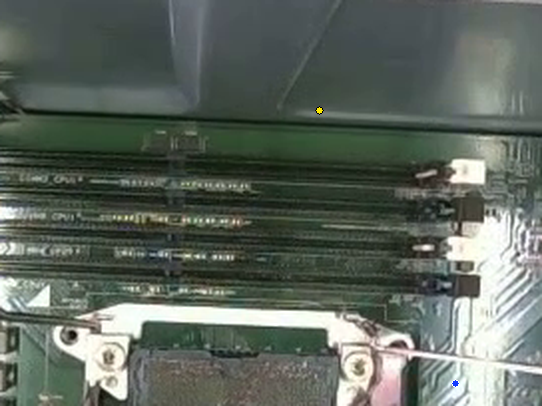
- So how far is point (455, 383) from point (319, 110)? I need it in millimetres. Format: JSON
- {"value_mm": 88}
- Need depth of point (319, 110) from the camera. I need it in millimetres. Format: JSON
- {"value_mm": 223}
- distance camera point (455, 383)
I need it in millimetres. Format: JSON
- {"value_mm": 231}
